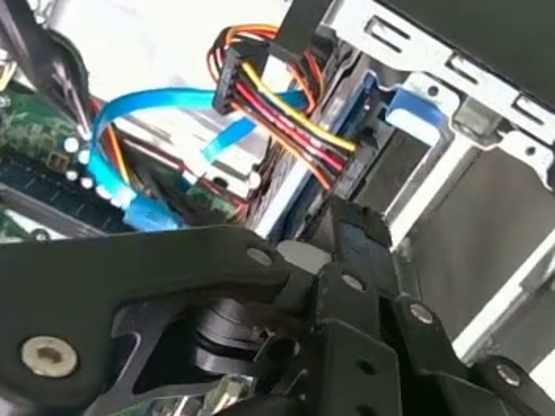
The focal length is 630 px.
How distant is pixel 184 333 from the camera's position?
4.33 inches

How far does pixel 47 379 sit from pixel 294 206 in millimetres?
154

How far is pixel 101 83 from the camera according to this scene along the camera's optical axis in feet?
1.195

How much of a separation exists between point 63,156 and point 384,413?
0.309 m

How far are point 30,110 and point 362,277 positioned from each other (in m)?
0.284

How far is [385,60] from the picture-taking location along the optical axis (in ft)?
0.564

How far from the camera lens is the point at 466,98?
19.2 cm

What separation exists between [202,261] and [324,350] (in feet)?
0.090

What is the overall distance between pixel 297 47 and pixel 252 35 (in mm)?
45

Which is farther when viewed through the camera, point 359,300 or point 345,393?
point 359,300

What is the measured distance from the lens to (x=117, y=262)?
0.096 meters

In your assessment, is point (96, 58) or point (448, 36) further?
point (96, 58)

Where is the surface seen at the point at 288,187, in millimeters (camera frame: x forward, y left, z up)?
(216, -4, 7)

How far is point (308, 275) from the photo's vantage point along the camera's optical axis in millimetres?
125

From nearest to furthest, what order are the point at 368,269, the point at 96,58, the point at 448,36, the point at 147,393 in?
the point at 147,393 < the point at 368,269 < the point at 448,36 < the point at 96,58

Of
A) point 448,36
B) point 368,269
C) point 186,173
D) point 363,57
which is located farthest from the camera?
point 186,173

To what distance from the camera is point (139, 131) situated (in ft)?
1.074

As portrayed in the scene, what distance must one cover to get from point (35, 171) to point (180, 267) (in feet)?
0.946

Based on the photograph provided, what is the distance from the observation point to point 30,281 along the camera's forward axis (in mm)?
83

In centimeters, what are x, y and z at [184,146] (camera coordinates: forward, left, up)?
(30.3, 4.4, 2.8)

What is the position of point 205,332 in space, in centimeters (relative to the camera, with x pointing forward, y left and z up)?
(11.0, 1.3, -2.2)

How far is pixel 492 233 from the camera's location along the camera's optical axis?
0.277 metres

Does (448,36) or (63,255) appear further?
(448,36)
